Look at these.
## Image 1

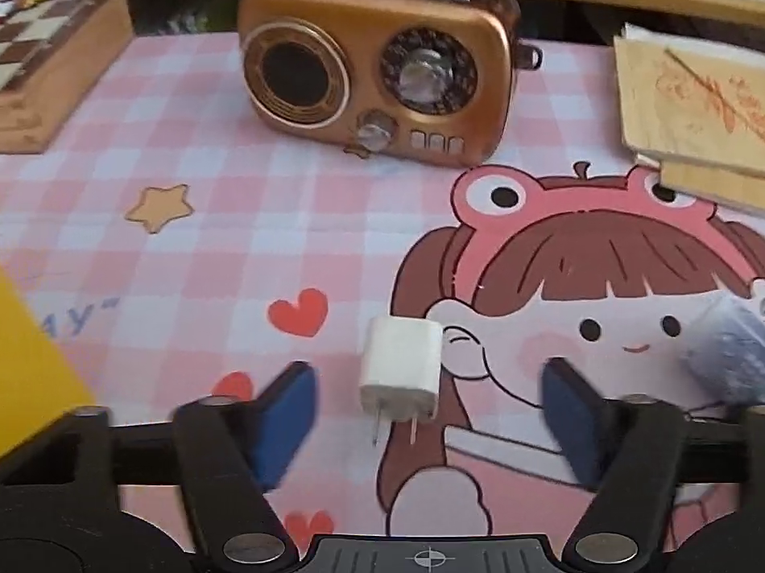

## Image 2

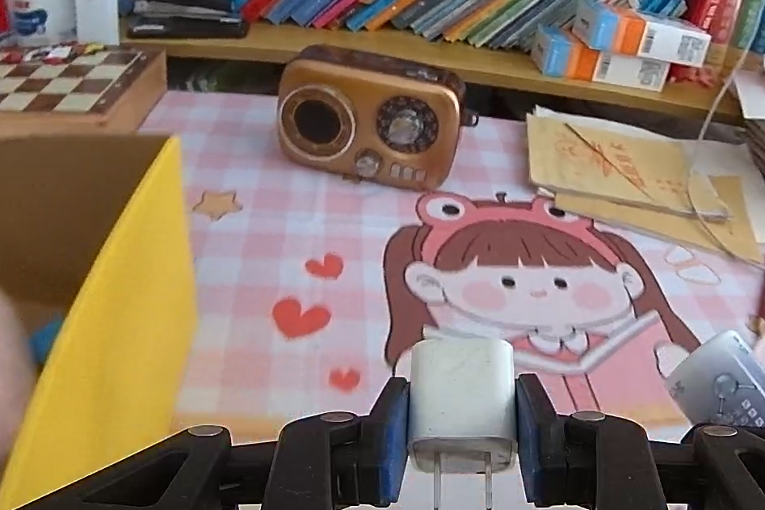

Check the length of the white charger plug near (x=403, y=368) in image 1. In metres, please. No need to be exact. 0.04
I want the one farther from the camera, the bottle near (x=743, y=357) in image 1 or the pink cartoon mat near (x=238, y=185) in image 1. pink cartoon mat
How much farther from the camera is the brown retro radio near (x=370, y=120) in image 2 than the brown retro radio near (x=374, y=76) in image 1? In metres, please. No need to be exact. 0.15
